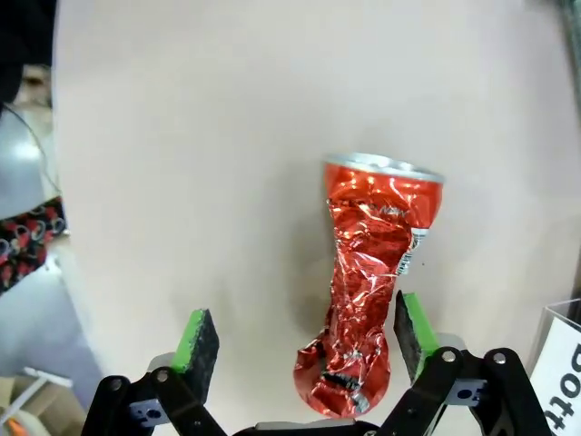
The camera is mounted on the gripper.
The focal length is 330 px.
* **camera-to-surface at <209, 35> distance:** 15.1 cm
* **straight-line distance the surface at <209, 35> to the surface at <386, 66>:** 9.3 cm
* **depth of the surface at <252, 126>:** 16.0 cm
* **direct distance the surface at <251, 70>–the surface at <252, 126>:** 2.9 cm
